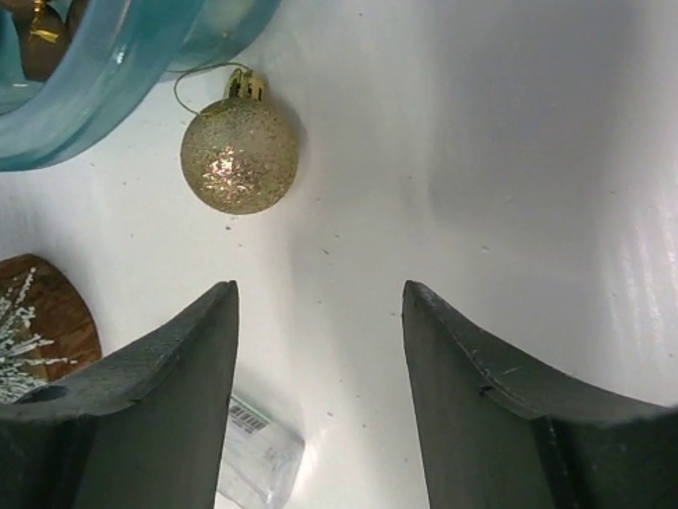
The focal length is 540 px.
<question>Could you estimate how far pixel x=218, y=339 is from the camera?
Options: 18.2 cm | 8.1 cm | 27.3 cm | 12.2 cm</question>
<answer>12.2 cm</answer>
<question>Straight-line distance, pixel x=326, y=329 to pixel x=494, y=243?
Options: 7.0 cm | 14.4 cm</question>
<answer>7.0 cm</answer>
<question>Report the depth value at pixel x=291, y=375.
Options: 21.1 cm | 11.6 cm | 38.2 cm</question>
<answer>21.1 cm</answer>
